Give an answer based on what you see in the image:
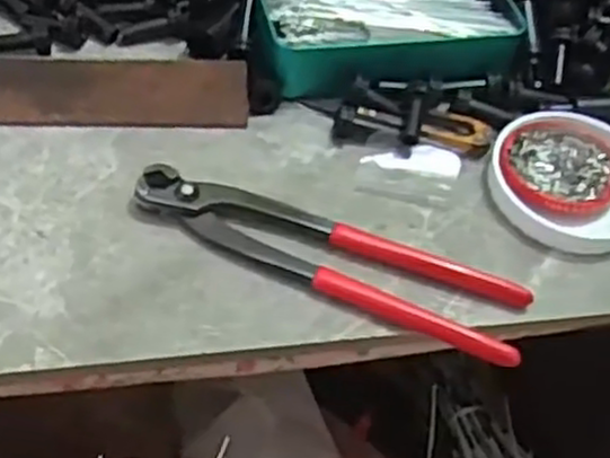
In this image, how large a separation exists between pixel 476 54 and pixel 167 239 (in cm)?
22.3

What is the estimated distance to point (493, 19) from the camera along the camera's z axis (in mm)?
509

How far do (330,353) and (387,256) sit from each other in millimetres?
56

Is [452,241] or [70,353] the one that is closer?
[70,353]

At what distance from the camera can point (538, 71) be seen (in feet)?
1.689

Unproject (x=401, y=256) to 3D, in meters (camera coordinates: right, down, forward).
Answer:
(0.048, 0.014, 0.419)

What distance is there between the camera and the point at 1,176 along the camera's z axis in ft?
1.409

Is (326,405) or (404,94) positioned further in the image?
(326,405)

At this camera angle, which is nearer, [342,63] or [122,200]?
[122,200]

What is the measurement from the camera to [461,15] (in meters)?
0.511

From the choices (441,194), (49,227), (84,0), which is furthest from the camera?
(84,0)

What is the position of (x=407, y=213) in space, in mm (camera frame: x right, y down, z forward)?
(55, -8, 448)

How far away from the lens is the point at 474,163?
1.559 ft

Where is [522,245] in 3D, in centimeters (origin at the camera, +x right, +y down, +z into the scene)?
(11.5, 0.9, 44.5)

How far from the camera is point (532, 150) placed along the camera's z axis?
48.3cm

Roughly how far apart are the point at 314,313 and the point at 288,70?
0.153 m

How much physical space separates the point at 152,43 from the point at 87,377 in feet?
0.733

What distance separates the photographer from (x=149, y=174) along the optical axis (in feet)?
1.390

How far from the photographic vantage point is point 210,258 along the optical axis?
1.352ft

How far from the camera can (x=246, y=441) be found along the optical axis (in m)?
1.141

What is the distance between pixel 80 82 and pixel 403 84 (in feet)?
0.604

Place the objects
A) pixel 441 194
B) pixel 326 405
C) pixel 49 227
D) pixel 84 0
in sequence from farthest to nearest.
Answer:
pixel 326 405 > pixel 84 0 > pixel 441 194 > pixel 49 227

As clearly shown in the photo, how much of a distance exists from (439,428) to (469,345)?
86.4 cm
